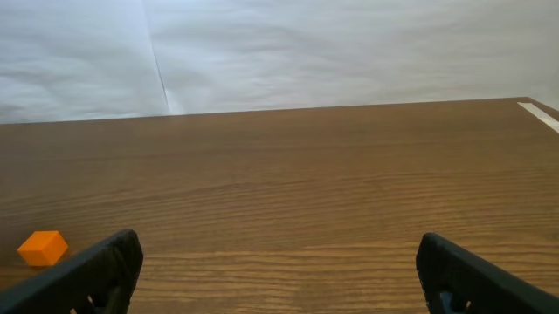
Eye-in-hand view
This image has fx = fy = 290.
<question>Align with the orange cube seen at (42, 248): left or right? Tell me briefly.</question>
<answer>Confirmed: left.</answer>
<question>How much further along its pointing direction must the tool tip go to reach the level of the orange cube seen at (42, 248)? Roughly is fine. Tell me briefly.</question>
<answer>About 14 cm.</answer>
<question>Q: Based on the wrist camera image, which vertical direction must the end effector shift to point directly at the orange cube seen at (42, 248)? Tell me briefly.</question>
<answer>Down, in the camera frame.</answer>
